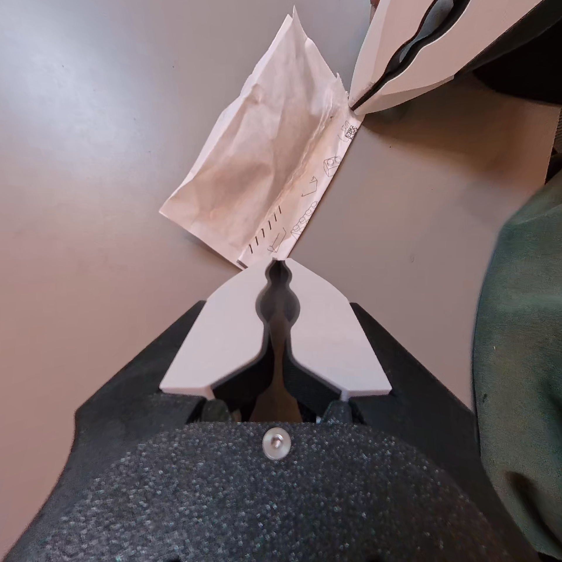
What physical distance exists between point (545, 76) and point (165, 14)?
0.984 feet

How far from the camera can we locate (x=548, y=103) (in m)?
0.219

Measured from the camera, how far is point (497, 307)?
0.582 feet

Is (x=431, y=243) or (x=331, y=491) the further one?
(x=431, y=243)

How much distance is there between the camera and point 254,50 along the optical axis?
0.488 feet

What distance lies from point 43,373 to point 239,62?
202 millimetres

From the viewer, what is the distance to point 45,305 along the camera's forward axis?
0.114 meters

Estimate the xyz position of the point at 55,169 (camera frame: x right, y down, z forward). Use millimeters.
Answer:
(-113, -56, 118)

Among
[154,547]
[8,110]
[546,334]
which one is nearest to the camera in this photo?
[154,547]

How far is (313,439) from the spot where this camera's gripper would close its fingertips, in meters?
0.103

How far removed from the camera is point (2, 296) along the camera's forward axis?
110 millimetres

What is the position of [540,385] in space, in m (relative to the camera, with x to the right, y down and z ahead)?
(0.167, 0.067, 0.152)

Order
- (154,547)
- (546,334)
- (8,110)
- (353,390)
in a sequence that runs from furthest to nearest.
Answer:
(546,334) → (8,110) → (353,390) → (154,547)

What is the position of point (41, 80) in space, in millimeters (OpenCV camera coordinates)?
(-120, -101, 118)

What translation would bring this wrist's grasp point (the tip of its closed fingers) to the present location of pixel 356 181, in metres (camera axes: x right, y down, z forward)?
(0.054, -0.059, 0.020)

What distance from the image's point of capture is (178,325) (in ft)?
0.271

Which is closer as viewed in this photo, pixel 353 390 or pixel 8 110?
pixel 353 390

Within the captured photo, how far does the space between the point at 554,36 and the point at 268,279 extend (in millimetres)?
317

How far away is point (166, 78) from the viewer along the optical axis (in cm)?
13.4

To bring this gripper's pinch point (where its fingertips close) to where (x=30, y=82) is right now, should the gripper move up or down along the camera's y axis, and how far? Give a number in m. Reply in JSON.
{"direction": "up", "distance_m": 0.089}

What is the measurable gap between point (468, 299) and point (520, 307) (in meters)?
0.029

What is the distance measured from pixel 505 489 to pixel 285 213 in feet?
0.787

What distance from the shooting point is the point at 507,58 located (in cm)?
18.9

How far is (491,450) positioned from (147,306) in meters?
0.243

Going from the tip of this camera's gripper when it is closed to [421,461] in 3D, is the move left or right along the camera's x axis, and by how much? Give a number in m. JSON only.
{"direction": "right", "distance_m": 0.029}

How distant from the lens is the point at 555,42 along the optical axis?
195mm

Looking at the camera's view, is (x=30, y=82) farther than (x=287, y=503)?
Yes
